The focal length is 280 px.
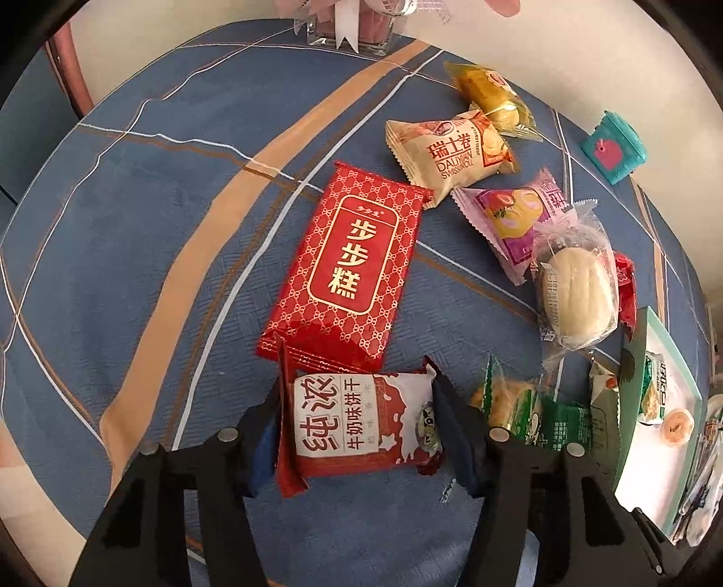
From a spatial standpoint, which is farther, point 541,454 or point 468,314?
point 468,314

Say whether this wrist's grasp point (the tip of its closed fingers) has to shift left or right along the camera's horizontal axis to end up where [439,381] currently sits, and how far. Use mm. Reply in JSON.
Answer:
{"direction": "right", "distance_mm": 32}

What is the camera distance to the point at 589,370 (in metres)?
0.148

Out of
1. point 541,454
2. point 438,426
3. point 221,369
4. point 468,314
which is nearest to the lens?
point 541,454

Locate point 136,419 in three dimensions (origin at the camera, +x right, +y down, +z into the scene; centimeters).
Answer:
(-12.0, 5.9, 10.5)

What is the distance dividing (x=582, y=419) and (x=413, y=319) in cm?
11.8

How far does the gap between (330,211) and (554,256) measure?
0.124 m

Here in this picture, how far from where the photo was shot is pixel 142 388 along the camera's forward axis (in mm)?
110

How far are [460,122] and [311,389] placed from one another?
7.02 inches

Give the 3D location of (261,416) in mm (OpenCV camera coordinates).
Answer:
(-33, 36, 84)

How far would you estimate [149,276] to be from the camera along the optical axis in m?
0.127

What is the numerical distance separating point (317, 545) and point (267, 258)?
153 mm

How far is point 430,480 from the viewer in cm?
11.8

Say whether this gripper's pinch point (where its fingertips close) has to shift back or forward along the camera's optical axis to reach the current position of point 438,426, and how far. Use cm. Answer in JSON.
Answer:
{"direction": "back", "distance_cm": 3.4}

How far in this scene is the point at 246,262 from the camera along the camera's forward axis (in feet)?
0.450

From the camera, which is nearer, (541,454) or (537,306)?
(541,454)

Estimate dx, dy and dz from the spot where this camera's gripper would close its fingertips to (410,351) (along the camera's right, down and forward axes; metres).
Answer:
(0.025, -0.014, 0.006)

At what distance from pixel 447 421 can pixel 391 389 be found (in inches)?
0.99

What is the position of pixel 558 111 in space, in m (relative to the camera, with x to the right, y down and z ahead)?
(0.318, -0.319, 0.269)

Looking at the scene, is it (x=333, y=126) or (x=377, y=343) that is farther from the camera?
(x=333, y=126)

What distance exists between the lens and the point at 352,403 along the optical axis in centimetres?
9.8

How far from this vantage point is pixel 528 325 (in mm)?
151

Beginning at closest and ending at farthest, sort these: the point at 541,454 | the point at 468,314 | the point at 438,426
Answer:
the point at 541,454
the point at 438,426
the point at 468,314

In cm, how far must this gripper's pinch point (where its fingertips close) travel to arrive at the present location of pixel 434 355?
4.1

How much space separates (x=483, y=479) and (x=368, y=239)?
0.380 feet

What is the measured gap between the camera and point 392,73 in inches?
8.46

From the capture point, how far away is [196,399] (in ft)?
0.376
